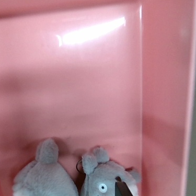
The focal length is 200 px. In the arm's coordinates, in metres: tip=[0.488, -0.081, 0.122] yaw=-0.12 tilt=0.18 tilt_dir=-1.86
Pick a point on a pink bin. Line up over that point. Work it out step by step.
Pink bin: at (57, 85)
Going straight down, the gripper lands at: (62, 129)
Offset right in the picture ≈ -0.005 m
Offset up in the picture ≈ 0.062 m
Picture right, in the arm's axes = (cos(yaw), sin(yaw)) = (cos(-0.12), sin(-0.12)) = (0.993, -0.120)
Picture up, in the arm's axes = (-sin(yaw), cos(yaw)) = (0.120, 0.993)
Move = offset right × picture right + offset up × picture up = -0.005 × (0.993, -0.120) + 0.062 × (0.120, 0.993) = (0.002, 0.062) m
Target = tip + move = (0.488, -0.081) + (0.002, 0.062) = (0.490, -0.019) m
Distance to move = √(0.002² + 0.062²) = 0.062 m
Lined up already (within 0.02 m)? 0.062 ≥ 0.02, so no
